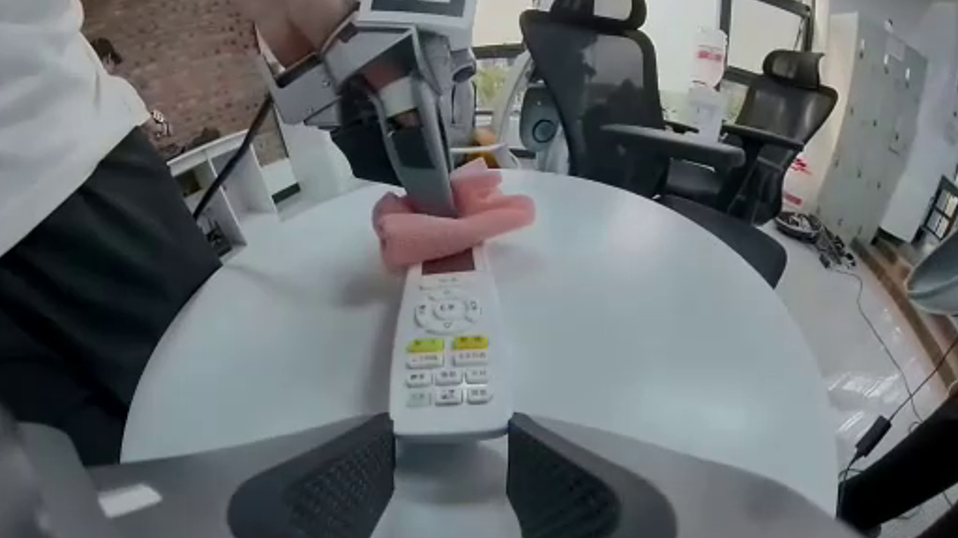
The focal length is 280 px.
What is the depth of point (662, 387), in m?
0.117
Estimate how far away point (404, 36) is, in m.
0.132
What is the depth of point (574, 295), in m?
0.176
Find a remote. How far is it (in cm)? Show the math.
Location: (447, 347)
Edges: (394, 346), (501, 342)
Apparent span = √((501 − 394)² + (346 − 342)²) = 107 px
Real span ≈ 4.8 cm
Depth = focal length × real span ÷ apparent span = 280 × 4.8 ÷ 107 = 12.6 cm
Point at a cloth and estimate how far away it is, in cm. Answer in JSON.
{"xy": [432, 227], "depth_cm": 17.6}
